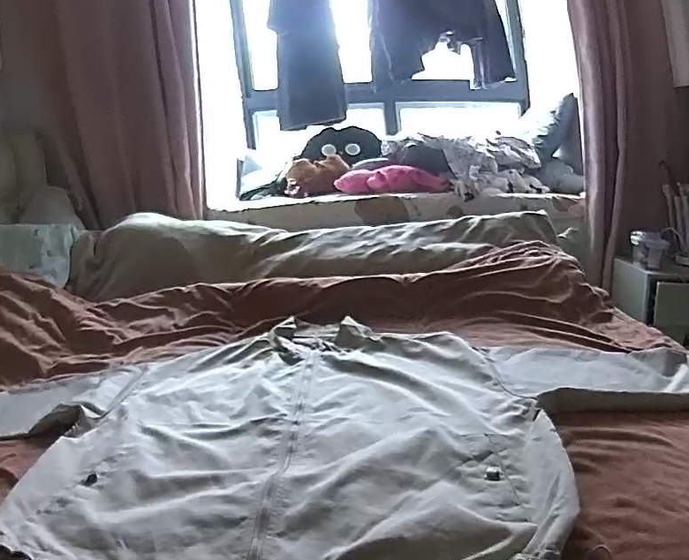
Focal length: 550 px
Work out how far the spot at pixel (x=357, y=35) is from the camera's viewpoint. Use cm. Roughly 241 cm
How far into the scene is the spot at pixel (x=613, y=120), counting from the camera? Use cm. Roughly 186 cm
distance camera the white nightstand
Use cm. Roughly 165 cm
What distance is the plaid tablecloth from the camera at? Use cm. I'd need a view that shows the plaid tablecloth, and this one doesn't.
